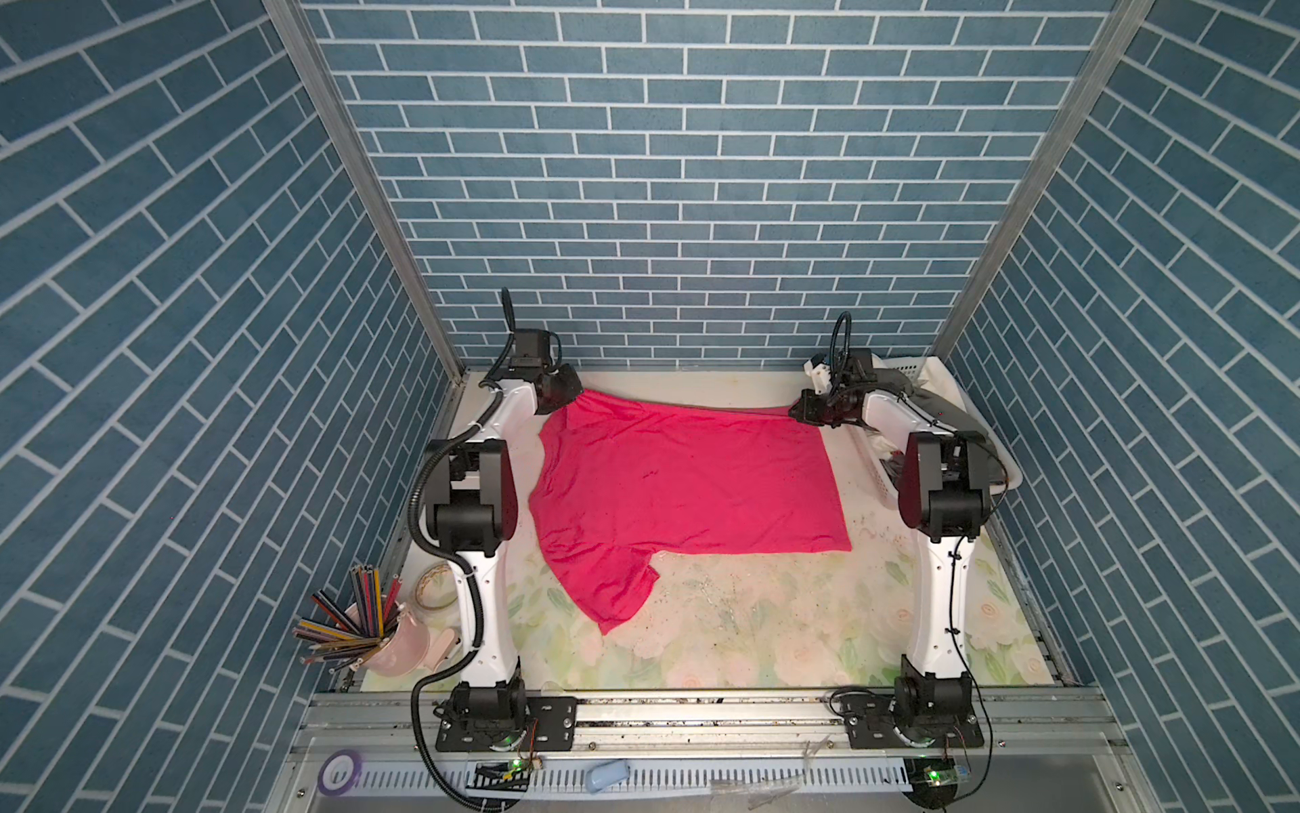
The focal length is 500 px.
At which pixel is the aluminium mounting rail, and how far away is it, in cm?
(1022, 723), 77.2 cm
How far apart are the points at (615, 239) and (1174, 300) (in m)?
0.878
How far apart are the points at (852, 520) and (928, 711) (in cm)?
36.6
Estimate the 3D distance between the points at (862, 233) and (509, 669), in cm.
97.4
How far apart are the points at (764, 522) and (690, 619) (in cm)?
23.2
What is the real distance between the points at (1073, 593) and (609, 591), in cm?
78.7
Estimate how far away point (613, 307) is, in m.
1.131
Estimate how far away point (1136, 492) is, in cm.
71.6
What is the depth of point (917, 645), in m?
0.680
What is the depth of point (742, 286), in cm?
108.4
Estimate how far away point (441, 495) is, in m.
0.585
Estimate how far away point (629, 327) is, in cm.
116.4
